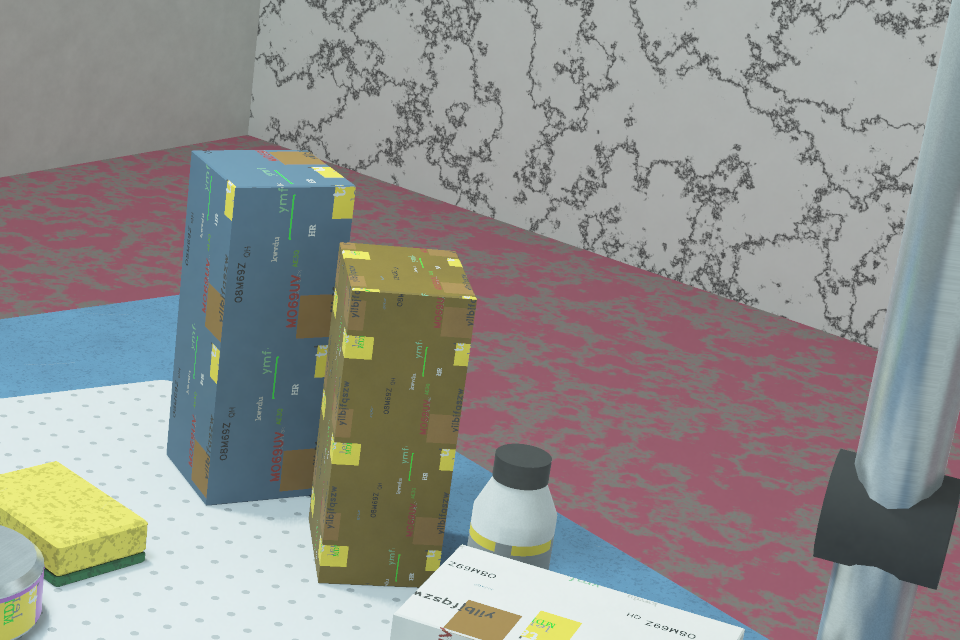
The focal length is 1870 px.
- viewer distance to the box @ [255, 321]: 108 centimetres
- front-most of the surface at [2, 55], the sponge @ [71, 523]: the sponge @ [71, 523]
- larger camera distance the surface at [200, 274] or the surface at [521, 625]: the surface at [200, 274]
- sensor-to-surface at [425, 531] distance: 103 centimetres
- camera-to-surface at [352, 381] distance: 99 centimetres
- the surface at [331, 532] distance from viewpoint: 102 centimetres
